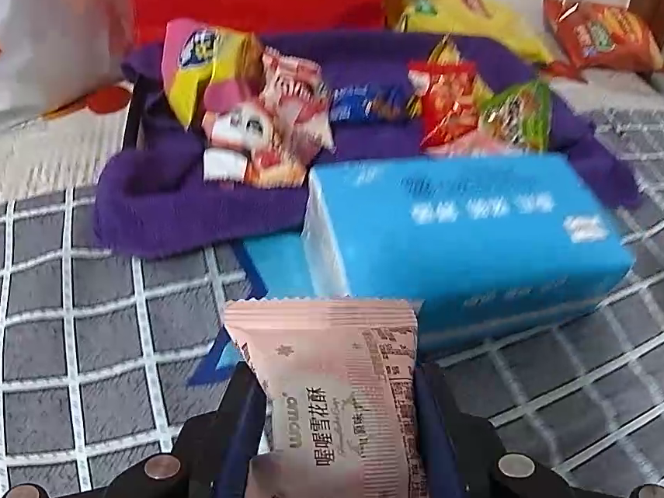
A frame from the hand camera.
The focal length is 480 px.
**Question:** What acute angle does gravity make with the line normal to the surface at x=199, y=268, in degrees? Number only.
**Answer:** 0

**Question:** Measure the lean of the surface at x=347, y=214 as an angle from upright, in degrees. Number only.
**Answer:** 83

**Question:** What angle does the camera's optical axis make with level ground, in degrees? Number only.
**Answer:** 49

